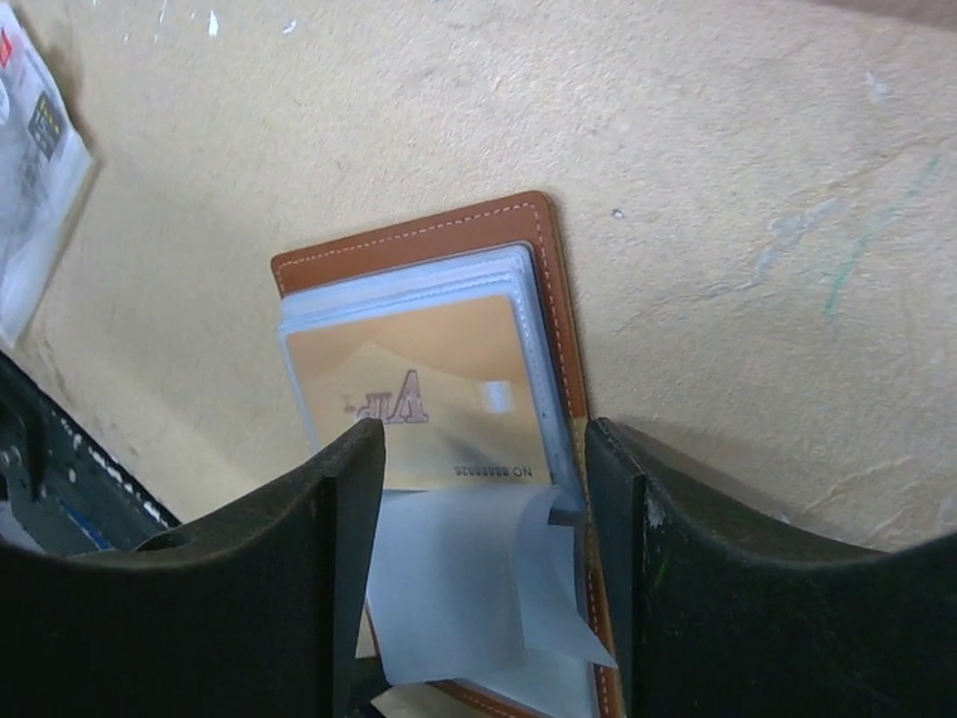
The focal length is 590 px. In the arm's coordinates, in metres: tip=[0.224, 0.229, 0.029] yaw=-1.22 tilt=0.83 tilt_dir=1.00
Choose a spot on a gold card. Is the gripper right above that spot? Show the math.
Gold card: at (440, 373)
Where the gripper would land: (501, 419)
Error right in the picture ≈ -0.018 m
Error up in the picture ≈ 0.011 m
Picture right, in the arm's axes = (cos(yaw), sin(yaw)) = (cos(-1.22), sin(-1.22)) = (0.344, -0.939)
Picture up, in the arm's axes = (-sin(yaw), cos(yaw)) = (0.939, 0.344)
Move = error right * picture right + error up * picture up = -0.018 * (0.344, -0.939) + 0.011 * (0.939, 0.344) = (0.004, 0.021) m
Target = tip + move = (0.224, 0.229) + (0.004, 0.021) = (0.228, 0.250) m
Length of the move = sqrt(0.004^2 + 0.021^2) = 0.021 m
Lined up (within 0.02 m)? 0.021 >= 0.02, so no
